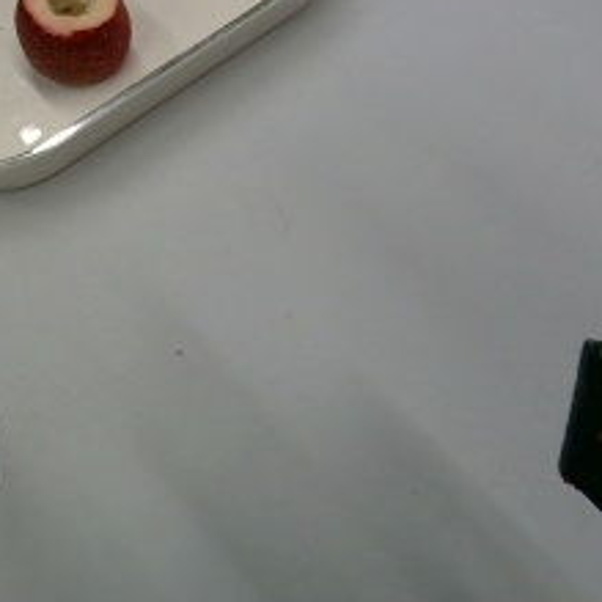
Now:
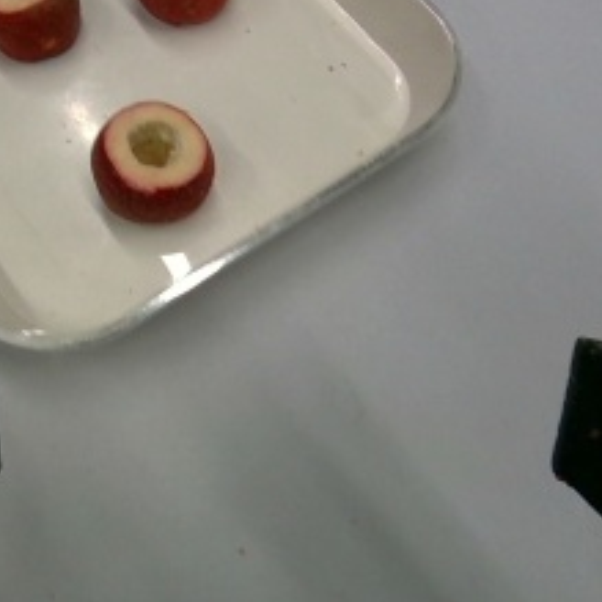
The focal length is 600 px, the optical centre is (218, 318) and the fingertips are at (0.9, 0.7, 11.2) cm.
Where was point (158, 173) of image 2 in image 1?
[73, 20]
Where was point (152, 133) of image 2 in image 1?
out of view
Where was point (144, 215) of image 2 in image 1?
[68, 71]
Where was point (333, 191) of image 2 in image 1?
[236, 19]
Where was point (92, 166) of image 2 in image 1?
[15, 24]
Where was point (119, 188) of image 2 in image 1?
[39, 36]
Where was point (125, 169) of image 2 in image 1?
[42, 17]
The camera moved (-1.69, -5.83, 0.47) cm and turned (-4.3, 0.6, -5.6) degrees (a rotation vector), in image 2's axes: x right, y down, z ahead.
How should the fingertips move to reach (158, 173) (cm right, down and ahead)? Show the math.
Match in image 1: (73, 20)
Lens distortion: small
With the camera's turn undone = (73, 20) rotated by (4.3, -0.6, 5.6) degrees = (93, -53)
Parallax in y = -53 - 173 = -226 px
Pixels from centre = -53 - 318 = -371 px
Depth = (focal length * move down - pixels from centre * move ahead) / parallax = (600 * (-5.83) - (-371) * 0.47) / (-226) = (-3498 - (-174.37)) / (-226) = -3323.63 / (-226) = 14.7 cm
Right of the camera = (x - centre x) * depth / focal length = (158 - 218) * 14.7 / 600 = -1.5 cm
Down from the camera = (y - centre y) * depth / focal length = (173 - 318) * 14.7 / 600 = -3.6 cm
Offset = (right, down, depth) - fingertips = (-1.5, -3.6, 14.7) - (0.9, 0.7, 11.2) = (-2.4, -4.3, 3.5) cm
If I closed now, would that point be between the fingertips? no
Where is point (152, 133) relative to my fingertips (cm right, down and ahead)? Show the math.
Match in image 1: out of view, so can't triangulate
Depth: about 15.2 cm
Right of the camera = (x - centre x) * depth / focal length = (152 - 218) * 15.2 / 600 = -1.7 cm
Down from the camera = (y - centre y) * depth / focal length = (133 - 318) * 15.2 / 600 = -4.7 cm
Offset = (right, down, depth) - fingertips = (-1.7, -4.7, 15.2) - (0.9, 0.7, 11.2) = (-2.6, -5.4, 4.0) cm
If I closed now, would that point be between the fingertips? no
